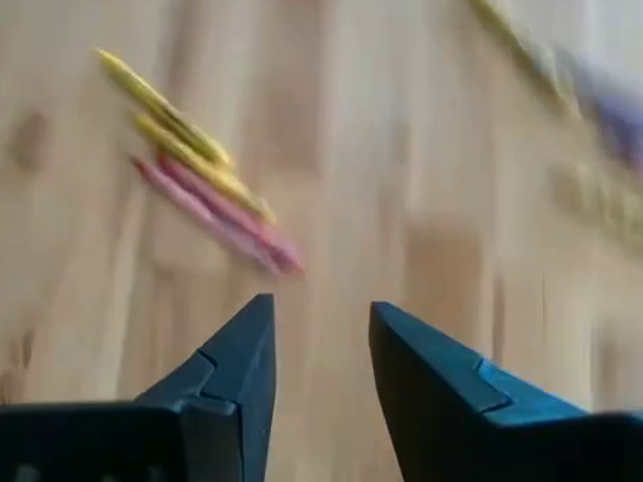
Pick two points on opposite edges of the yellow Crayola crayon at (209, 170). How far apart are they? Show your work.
Physical size ≈ 9.1 cm
Edge pixels: (135, 117), (275, 218)
Size in the image = sqrt((275 - 135)^2 + (218 - 117)^2) = 173 px
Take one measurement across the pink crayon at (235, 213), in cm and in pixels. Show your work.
Physical size ≈ 9.3 cm
Edge pixels: (160, 154), (303, 267)
Size in the image = sqrt((303 - 160)^2 + (267 - 154)^2) = 182 px
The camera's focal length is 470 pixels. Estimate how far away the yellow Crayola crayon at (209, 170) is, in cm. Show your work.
Distance = focal length * physical size / size in the image = 470 * 9.1 / 173 = 24.7 cm
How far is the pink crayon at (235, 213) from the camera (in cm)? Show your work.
Distance = focal length * physical size / size in the image = 470 * 9.3 / 182 = 24.0 cm
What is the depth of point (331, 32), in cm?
24.8
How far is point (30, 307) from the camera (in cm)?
22.6
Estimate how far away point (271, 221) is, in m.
0.231
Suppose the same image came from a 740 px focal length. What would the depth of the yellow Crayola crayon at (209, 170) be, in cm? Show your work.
Distance = focal length * physical size / size in the image = 740 * 9.1 / 173 = 38.9 cm
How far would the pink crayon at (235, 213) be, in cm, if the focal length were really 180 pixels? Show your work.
Distance = focal length * physical size / size in the image = 180 * 9.3 / 182 = 9.2 cm
